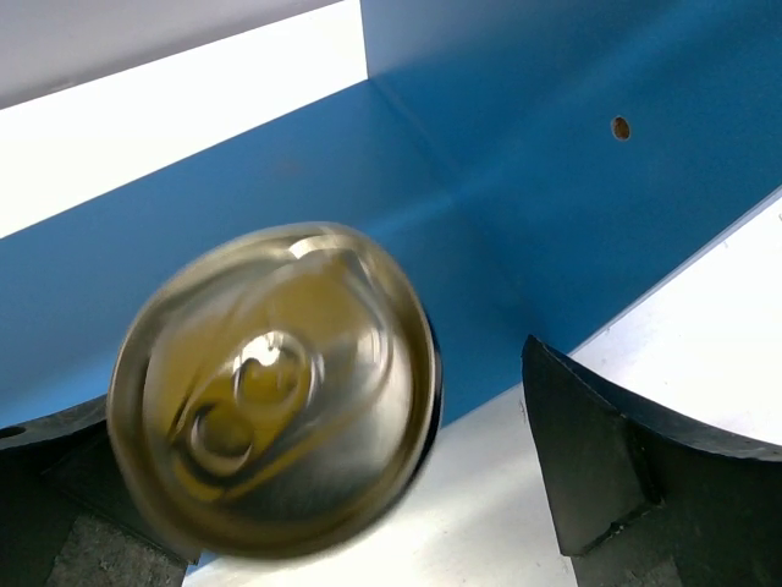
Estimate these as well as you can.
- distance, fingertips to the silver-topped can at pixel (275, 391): 72 mm
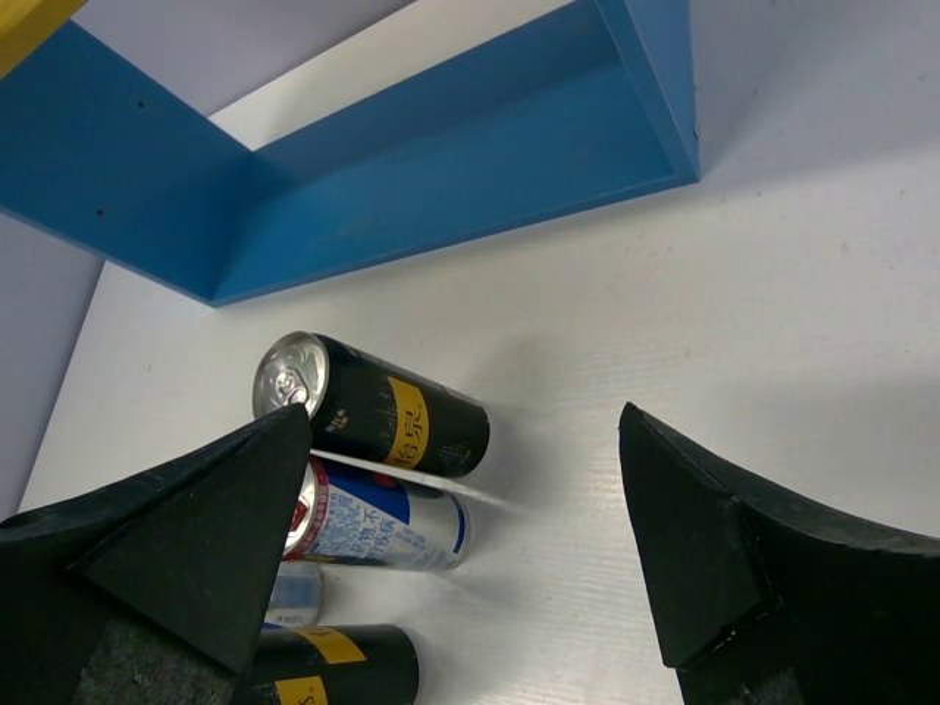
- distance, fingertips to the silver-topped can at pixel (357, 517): 161 mm
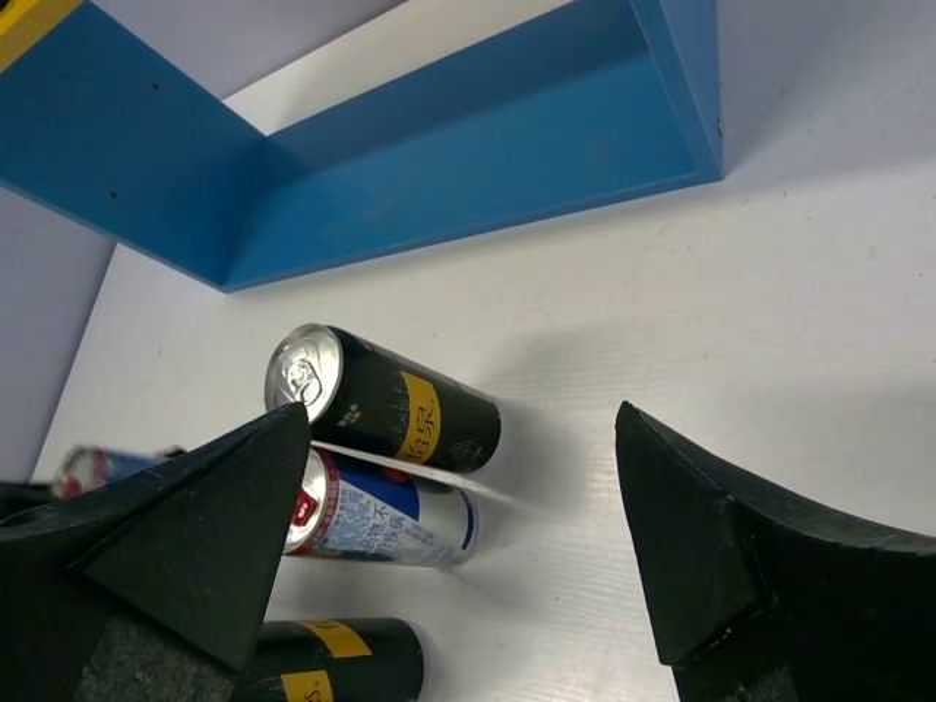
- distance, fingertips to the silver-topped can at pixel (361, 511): 151 mm
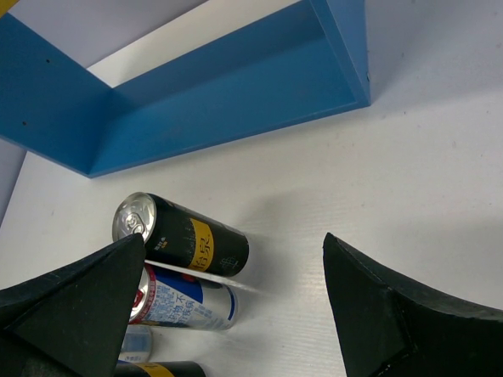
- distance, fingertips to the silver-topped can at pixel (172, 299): 160 mm
